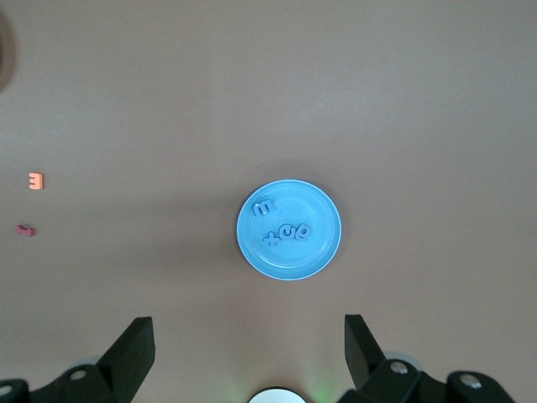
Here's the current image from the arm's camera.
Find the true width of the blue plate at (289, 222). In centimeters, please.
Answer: roughly 20 cm
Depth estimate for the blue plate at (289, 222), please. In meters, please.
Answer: 0.63 m from the camera.
